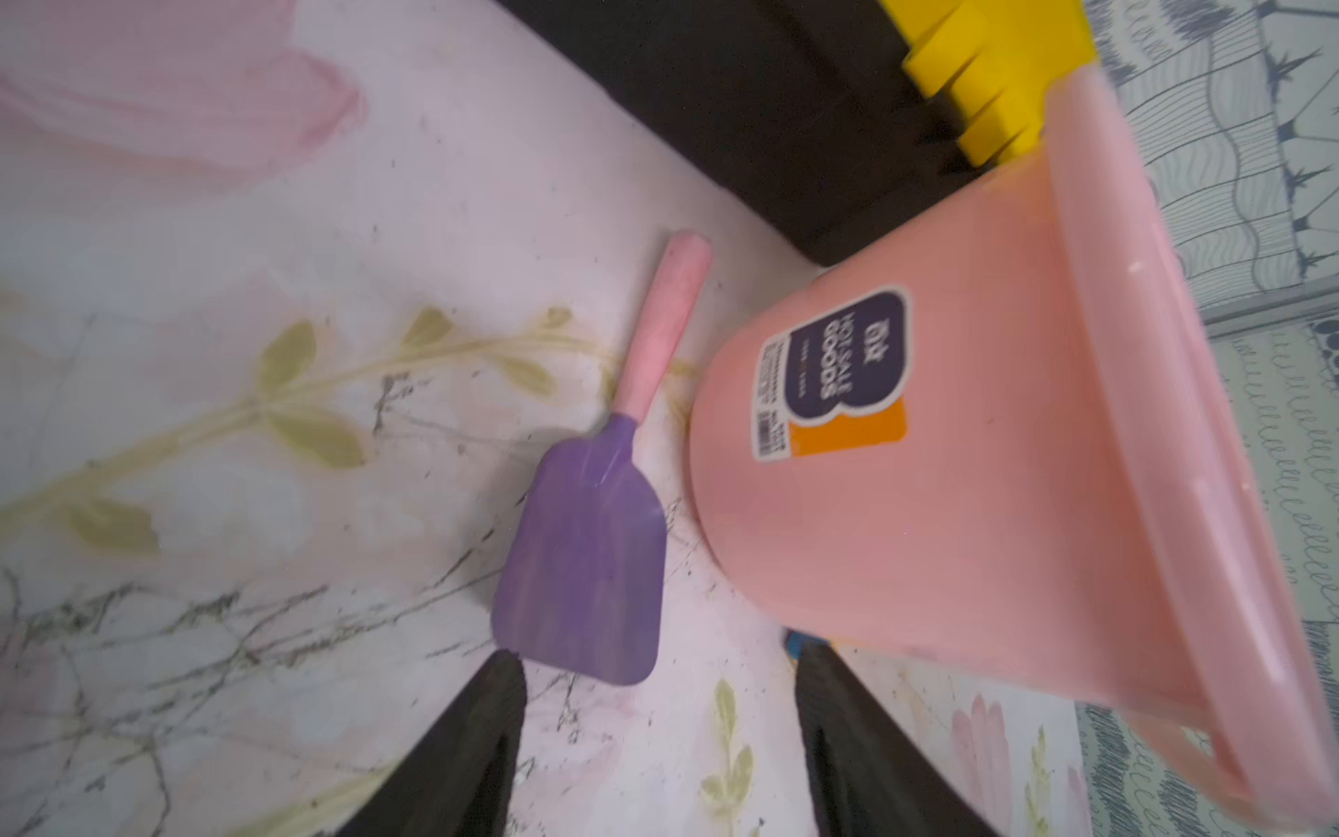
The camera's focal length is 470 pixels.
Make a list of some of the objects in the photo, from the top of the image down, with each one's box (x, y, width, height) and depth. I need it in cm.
1. yellow plastic object: [881, 0, 215, 166], 21.6 cm
2. black box: [500, 0, 481, 266], 25.8 cm
3. pink plastic bucket: [690, 68, 649, 759], 12.1 cm
4. purple toy shovel: [492, 232, 220, 453], 18.8 cm

